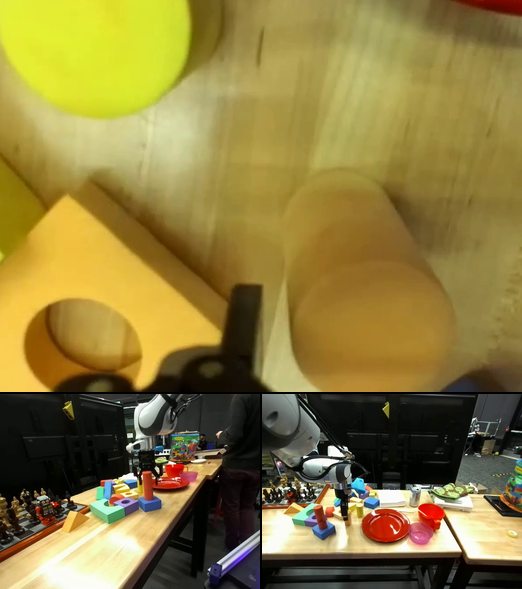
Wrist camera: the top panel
the orange block @ <69, 261> depth	19.6 cm
the upright tan cylinder @ <374, 336> physical width	3.5 cm
the upright tan cylinder @ <374, 336> to the yellow cylinder @ <92, 21> straight line	8.8 cm
the yellow cylinder @ <92, 21> z distance from camera	12.2 cm
